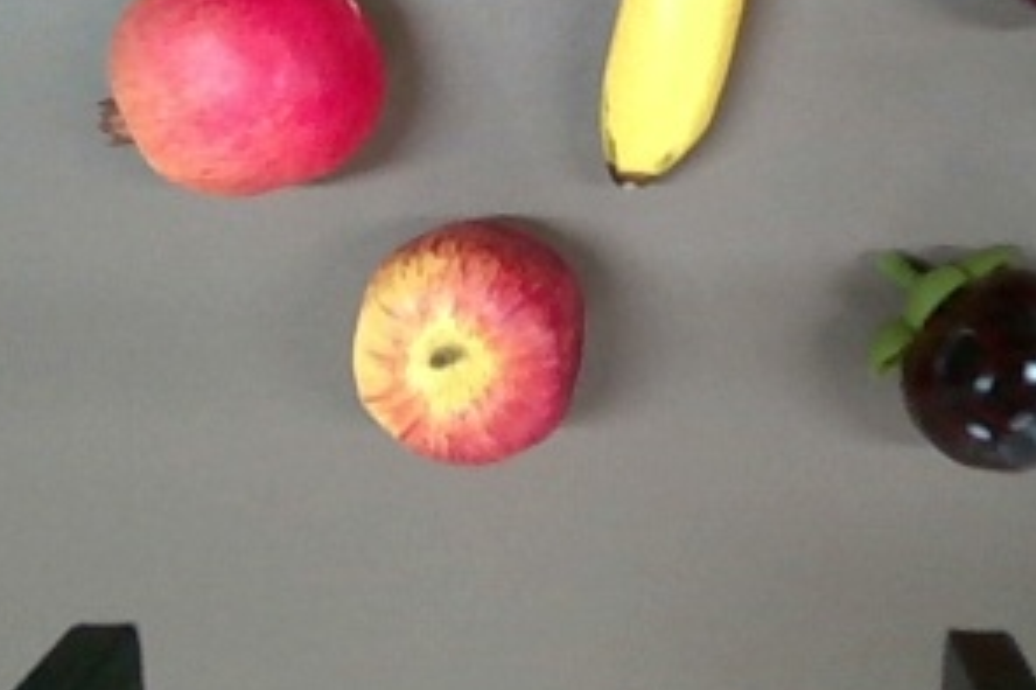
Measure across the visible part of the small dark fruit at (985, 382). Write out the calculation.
Actual size ≈ 6.3 cm
Opposite edges: (985, 253), (985, 467)
Size in pixels = 467 - 253 = 214 px
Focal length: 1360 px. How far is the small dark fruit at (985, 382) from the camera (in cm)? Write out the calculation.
Depth = focal length × actual size / size in pixels = 1360 × 6.3 / 214 = 40.0 cm
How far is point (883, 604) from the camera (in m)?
0.455
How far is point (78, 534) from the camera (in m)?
0.490
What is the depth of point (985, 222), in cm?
43.0
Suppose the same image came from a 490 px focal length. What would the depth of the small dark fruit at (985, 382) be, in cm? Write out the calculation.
Depth = focal length × actual size / size in pixels = 490 × 6.3 / 214 = 14.4 cm
